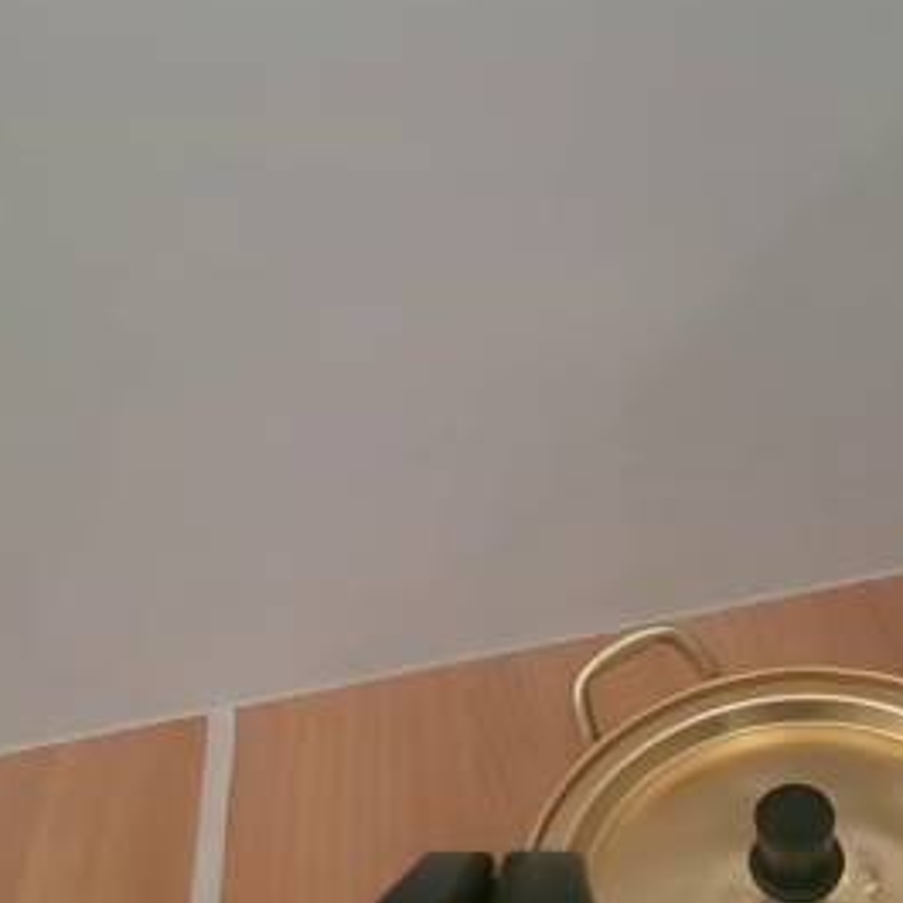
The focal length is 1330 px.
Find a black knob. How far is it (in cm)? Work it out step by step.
Location: (799, 860)
Edges: (797, 785), (797, 901)
Span in pixels = 901 - 785 = 116 px
Real span: about 3.3 cm
Depth = focal length * real span / span in pixels = 1330 * 3.3 / 116 = 37.8 cm
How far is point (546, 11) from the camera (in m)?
0.414
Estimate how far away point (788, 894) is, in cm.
37.7
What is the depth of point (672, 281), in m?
0.483
